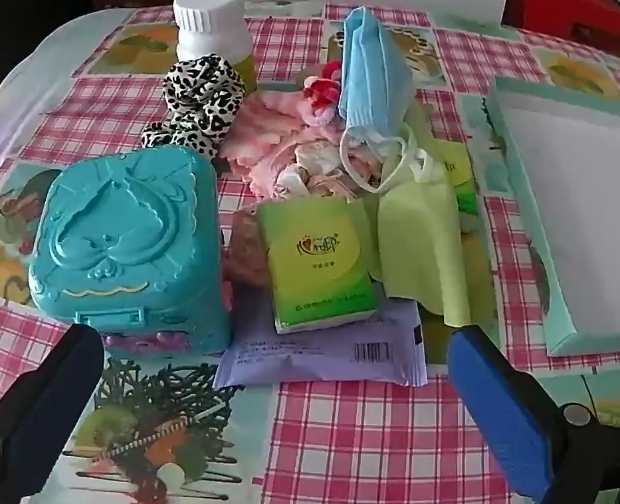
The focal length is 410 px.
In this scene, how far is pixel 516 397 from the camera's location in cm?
7.4

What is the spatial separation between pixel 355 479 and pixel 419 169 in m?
0.17

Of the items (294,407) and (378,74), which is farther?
(378,74)

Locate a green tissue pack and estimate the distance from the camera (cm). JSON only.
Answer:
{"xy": [318, 263], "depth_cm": 19.1}

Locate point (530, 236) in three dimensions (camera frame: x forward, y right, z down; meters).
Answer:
(0.231, 0.140, -0.007)

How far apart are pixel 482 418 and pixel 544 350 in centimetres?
15.3

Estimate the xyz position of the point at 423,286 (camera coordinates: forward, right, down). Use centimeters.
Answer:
(20.6, 5.9, 1.8)

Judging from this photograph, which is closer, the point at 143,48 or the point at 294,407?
the point at 294,407

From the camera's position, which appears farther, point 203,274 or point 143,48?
point 143,48

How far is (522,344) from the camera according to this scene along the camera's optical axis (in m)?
0.21

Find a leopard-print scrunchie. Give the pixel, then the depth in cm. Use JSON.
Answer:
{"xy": [202, 100], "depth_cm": 25.9}

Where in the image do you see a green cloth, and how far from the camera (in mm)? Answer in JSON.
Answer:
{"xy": [421, 233], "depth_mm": 216}

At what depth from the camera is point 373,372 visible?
0.18 meters

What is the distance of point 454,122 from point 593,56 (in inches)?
12.04

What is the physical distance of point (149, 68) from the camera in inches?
13.89

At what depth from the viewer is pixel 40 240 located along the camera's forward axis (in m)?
0.14

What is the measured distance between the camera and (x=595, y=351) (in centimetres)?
19.2

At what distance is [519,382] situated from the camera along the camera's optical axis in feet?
0.26

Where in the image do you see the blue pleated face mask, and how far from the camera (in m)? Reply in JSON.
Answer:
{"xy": [371, 74], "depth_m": 0.221}

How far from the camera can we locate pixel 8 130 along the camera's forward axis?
300mm
